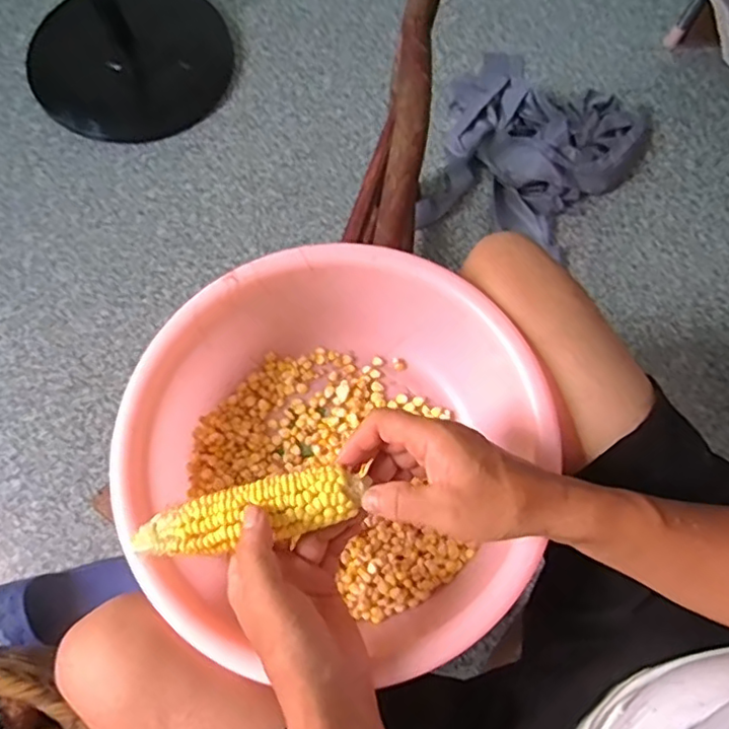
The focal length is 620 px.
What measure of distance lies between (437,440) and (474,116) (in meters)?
0.859

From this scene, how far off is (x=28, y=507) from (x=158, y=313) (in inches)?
13.35

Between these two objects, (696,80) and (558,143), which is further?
(696,80)

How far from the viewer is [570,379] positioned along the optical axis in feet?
1.539

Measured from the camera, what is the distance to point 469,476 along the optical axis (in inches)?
14.70

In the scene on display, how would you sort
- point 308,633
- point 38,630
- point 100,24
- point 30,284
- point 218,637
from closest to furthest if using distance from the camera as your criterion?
1. point 308,633
2. point 218,637
3. point 38,630
4. point 30,284
5. point 100,24

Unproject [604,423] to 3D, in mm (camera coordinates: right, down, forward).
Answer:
(181, 44, 463)

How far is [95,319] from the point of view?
0.979 metres

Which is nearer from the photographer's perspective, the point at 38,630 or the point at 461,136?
the point at 38,630

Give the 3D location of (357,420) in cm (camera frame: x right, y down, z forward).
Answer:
(-0.6, 4.9, 54.5)

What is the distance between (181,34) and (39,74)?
262 millimetres

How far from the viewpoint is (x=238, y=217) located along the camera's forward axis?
3.422 ft

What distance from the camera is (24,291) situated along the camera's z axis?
99.3cm

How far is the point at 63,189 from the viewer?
1051 millimetres

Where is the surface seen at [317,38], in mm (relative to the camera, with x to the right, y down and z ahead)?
(-87, -613, 1165)

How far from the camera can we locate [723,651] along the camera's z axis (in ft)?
1.313

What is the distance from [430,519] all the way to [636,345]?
28.89 inches

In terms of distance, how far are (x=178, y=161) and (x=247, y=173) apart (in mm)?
122

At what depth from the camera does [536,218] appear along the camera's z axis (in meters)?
1.028

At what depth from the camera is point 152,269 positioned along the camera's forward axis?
1.008 meters

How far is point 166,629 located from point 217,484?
0.430 feet

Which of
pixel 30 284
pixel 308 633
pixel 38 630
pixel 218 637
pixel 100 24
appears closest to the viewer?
pixel 308 633

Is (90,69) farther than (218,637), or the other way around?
(90,69)
